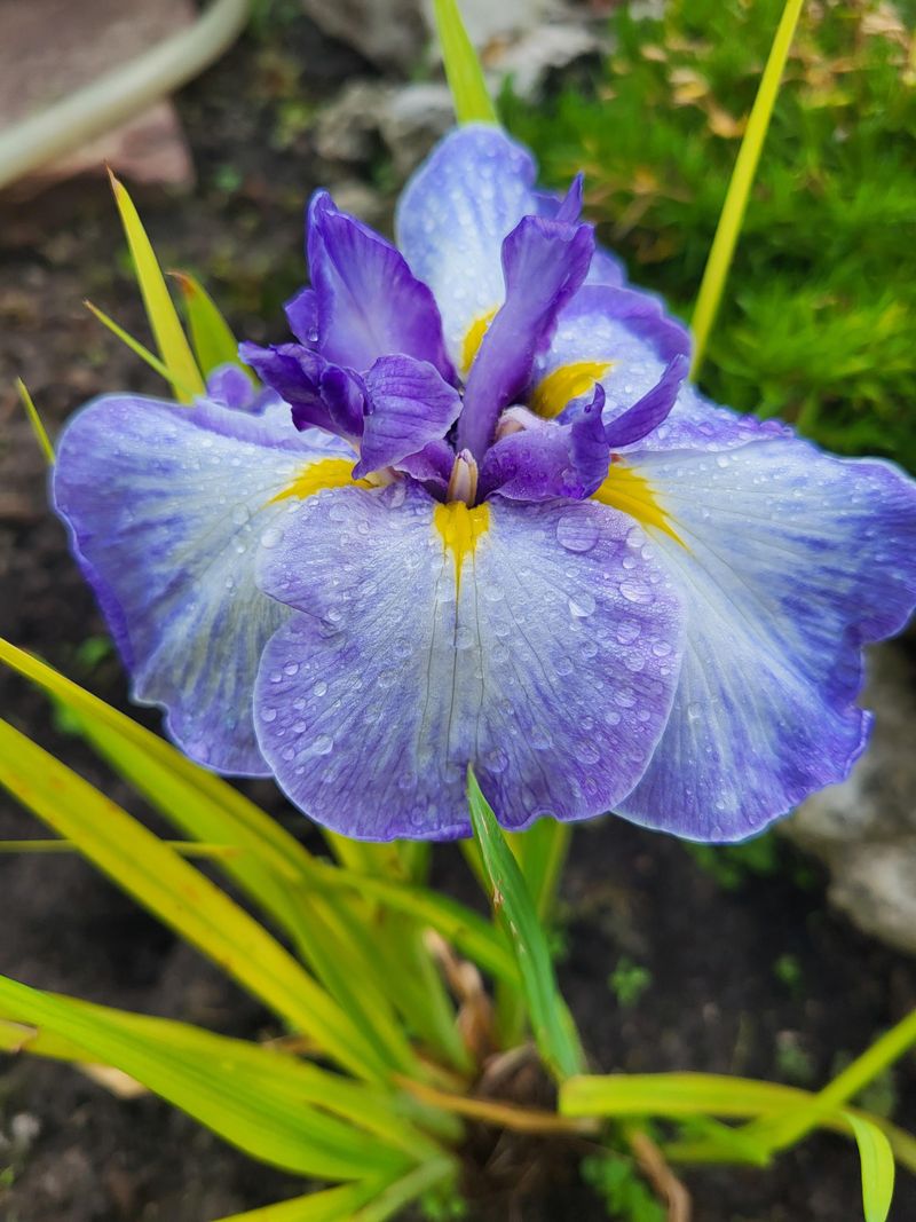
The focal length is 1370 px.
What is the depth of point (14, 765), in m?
0.27
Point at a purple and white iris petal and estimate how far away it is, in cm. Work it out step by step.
Position in the image: (460, 661)
Edge pixels: (259, 676), (677, 646)
Span in pixels = sqrt((677 - 259)**2 + (676 - 646)**2) = 419 px
Physical span ~ 7.8 cm
Depth = focal length * physical span / span in pixels = 1370 * 7.8 / 419 = 25.5 cm
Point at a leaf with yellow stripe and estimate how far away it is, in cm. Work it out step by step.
Position in the image: (524, 940)
Edge pixels: (468, 769), (568, 1077)
Span in pixels = sqrt((568 - 468)**2 + (1077 - 769)**2) = 324 px
Physical span ~ 6.0 cm
Depth = focal length * physical span / span in pixels = 1370 * 6.0 / 324 = 25.4 cm
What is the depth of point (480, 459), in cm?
27.7
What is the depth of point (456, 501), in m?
0.27
